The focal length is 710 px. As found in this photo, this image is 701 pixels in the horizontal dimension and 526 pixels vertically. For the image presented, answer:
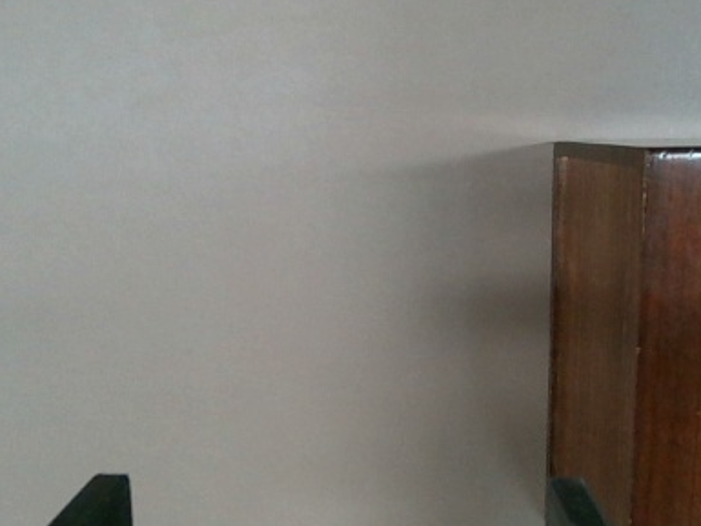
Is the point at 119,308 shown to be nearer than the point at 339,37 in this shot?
No

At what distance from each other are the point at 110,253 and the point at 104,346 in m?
0.08

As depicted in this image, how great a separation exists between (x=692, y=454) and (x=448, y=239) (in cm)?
26.4

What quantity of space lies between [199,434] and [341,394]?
13.3cm

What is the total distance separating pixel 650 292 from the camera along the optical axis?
1.266 feet

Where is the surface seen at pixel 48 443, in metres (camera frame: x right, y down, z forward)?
(-0.271, 0.162, 0.649)

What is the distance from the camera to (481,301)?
1.992ft

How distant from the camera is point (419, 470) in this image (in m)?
0.64

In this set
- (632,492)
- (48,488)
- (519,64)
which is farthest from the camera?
(48,488)

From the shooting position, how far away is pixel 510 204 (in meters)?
0.59

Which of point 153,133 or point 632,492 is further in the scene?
point 153,133

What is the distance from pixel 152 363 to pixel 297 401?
13.2cm

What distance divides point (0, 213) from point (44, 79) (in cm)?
12.1

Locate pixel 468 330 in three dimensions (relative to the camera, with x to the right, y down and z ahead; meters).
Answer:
(0.103, 0.058, 0.612)

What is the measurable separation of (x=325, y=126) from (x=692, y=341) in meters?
0.33

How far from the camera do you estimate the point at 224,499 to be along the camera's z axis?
651 mm

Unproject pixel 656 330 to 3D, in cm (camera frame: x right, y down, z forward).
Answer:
(17.2, 3.8, 39.0)

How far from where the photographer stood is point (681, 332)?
389mm

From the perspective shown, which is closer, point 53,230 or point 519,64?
point 519,64

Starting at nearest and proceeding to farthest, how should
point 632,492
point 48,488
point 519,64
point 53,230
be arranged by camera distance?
1. point 632,492
2. point 519,64
3. point 53,230
4. point 48,488

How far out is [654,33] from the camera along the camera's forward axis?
1.840 feet

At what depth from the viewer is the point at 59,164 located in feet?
1.98

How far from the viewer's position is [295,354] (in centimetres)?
62.4
